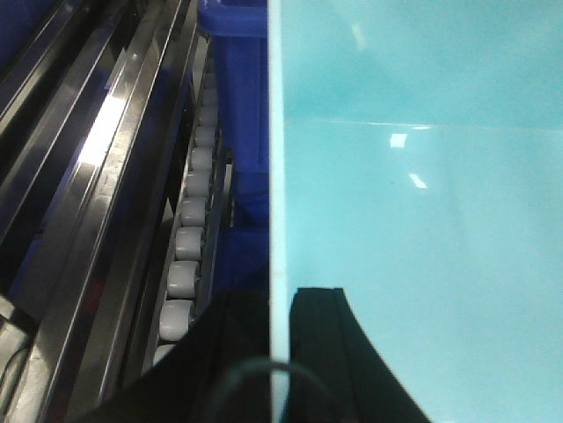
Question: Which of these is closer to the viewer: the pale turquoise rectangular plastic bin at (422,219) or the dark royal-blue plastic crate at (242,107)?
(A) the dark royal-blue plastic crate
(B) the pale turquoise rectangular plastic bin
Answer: B

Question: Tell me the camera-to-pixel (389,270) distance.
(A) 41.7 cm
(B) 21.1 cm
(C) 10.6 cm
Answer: B

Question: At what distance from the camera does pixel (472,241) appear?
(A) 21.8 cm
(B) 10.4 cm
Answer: A

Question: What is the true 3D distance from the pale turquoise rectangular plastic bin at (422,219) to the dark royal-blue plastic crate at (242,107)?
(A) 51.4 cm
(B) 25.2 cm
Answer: B

